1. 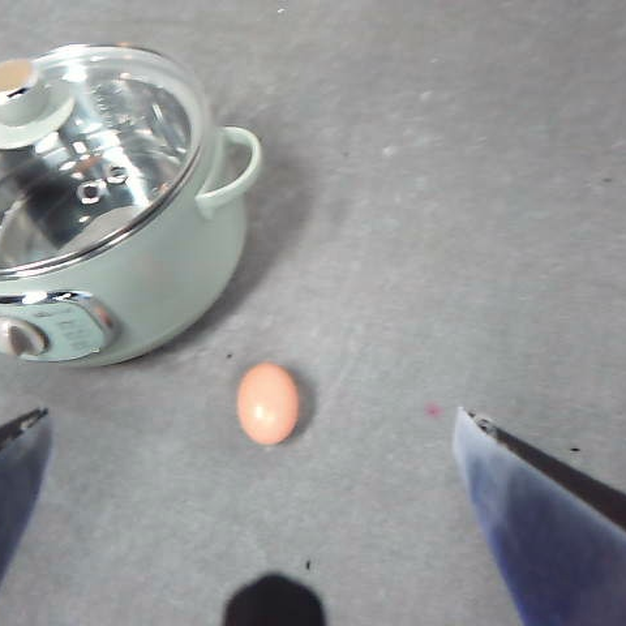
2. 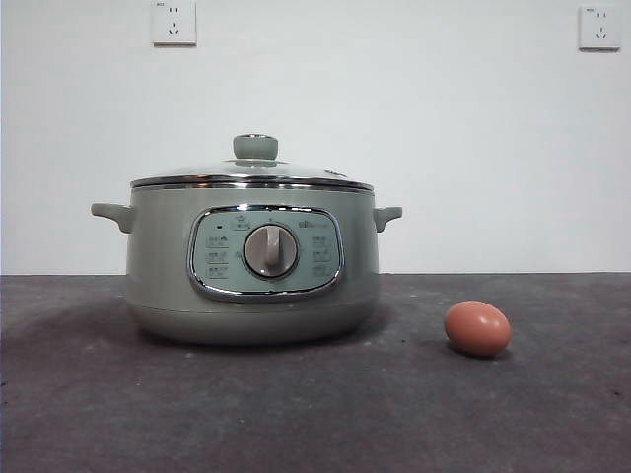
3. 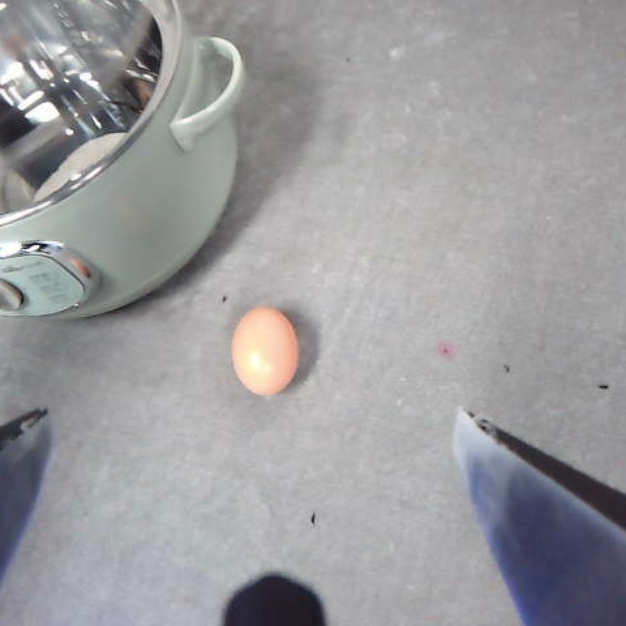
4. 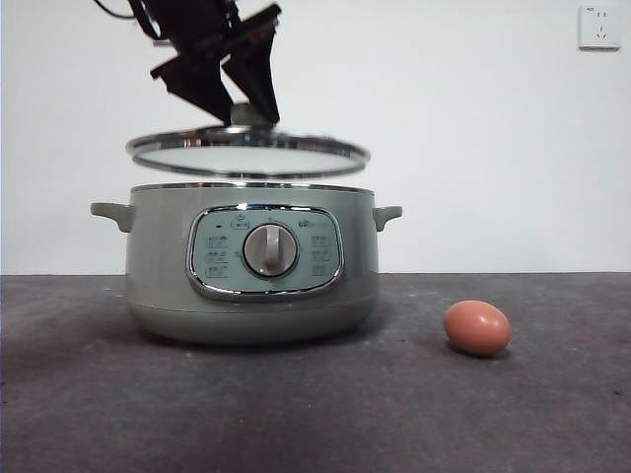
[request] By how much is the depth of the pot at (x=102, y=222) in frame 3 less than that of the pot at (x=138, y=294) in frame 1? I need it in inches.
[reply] 2.1
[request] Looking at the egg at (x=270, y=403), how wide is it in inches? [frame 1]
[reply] 1.7
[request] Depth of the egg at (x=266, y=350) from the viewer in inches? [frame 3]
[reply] 14.4
